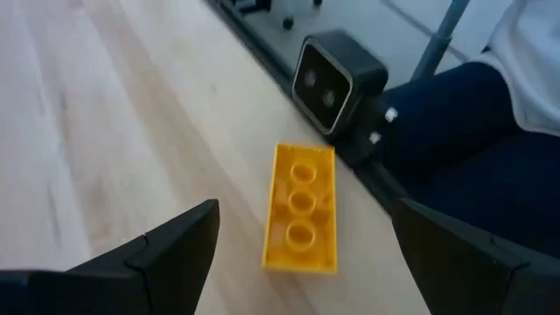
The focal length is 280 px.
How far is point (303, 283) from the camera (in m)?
0.14
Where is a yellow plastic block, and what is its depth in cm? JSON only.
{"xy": [300, 237], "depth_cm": 12.6}
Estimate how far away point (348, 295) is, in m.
0.13
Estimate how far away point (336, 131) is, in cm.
16.7
